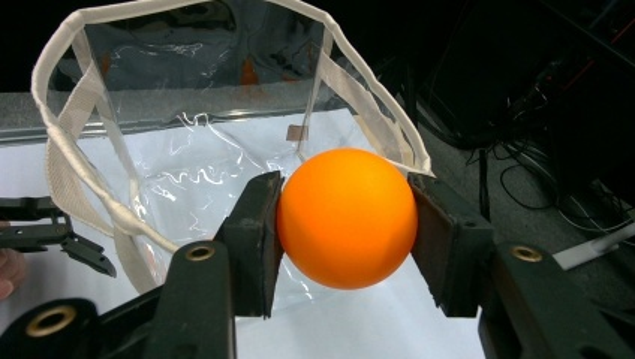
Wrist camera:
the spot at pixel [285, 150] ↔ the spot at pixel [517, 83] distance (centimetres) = 128
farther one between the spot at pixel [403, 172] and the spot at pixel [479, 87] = spot at pixel [479, 87]
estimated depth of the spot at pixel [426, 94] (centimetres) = 161
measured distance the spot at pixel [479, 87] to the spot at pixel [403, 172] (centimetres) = 146
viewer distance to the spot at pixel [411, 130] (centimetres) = 24
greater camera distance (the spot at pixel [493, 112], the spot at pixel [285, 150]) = spot at pixel [493, 112]
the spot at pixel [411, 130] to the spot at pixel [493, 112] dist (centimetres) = 146
